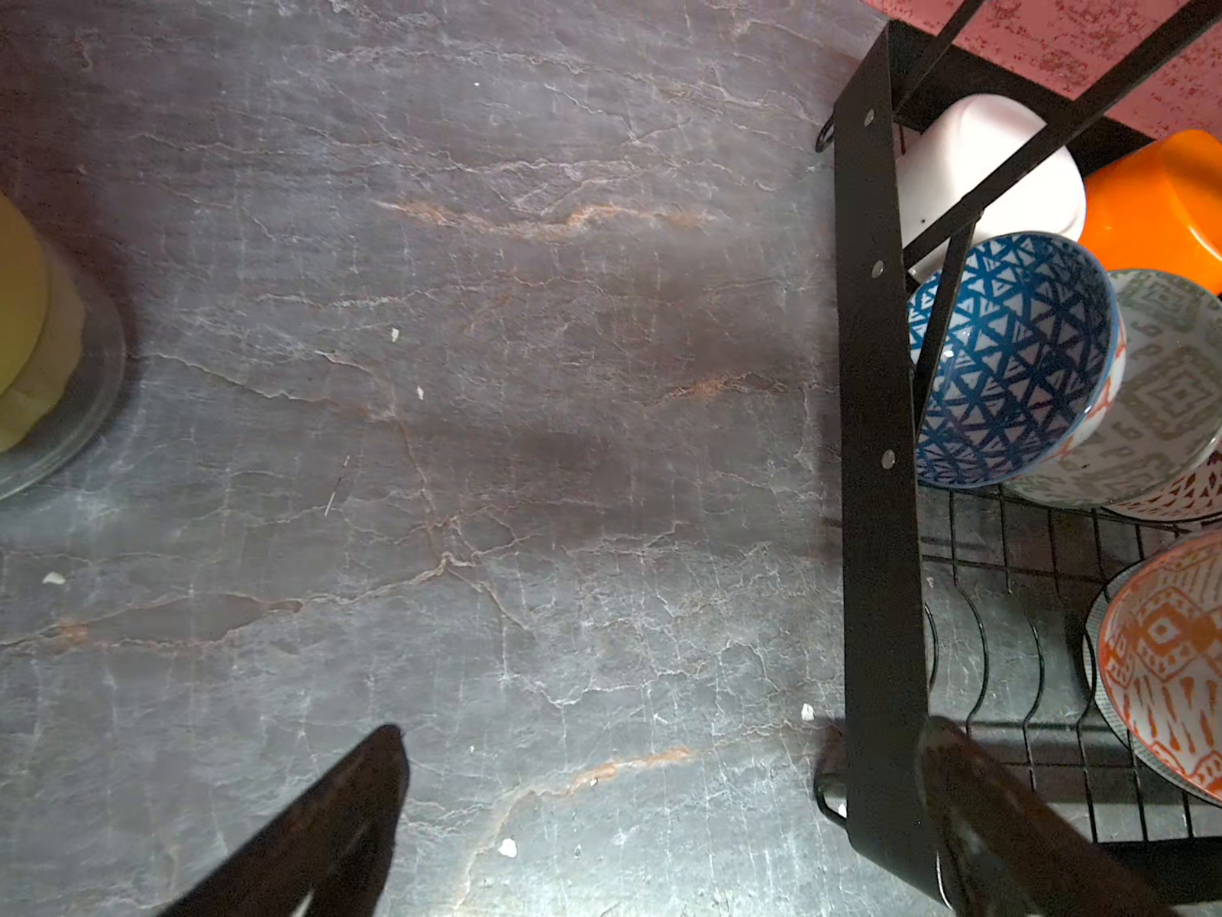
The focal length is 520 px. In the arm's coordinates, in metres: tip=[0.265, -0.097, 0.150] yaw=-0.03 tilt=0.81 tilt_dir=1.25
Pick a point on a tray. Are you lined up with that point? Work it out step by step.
Tray: pixel (1047, 571)
Going straight down, the gripper lands at: (563, 682)
Gap right in the image ≈ 0.267 m
Gap up in the image ≈ 0.046 m
Image right, in the arm's axes = (cos(yaw), sin(yaw)) = (cos(-0.03), sin(-0.03)) = (1.000, -0.030)
Image up, in the arm's axes = (-sin(yaw), cos(yaw)) = (0.030, 1.000)
Move = gap right × image right + gap up × image up = 0.267 × (1.000, -0.030) + 0.046 × (0.030, 1.000) = (0.268, 0.038) m
New position = tip + move = (0.265, -0.097) + (0.268, 0.038) = (0.533, -0.059) m
Distance to move = √(0.268² + 0.038²) = 0.271 m
Lined up (within 0.02 m)? 0.271 ≥ 0.02, so no
